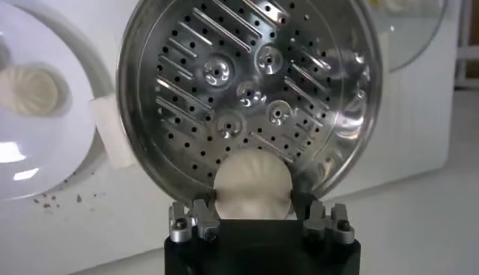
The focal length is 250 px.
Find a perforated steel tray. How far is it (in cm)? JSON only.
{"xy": [248, 74], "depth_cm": 32.7}
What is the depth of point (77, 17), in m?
0.390
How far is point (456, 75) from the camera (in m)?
1.430
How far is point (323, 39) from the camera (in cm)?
33.6
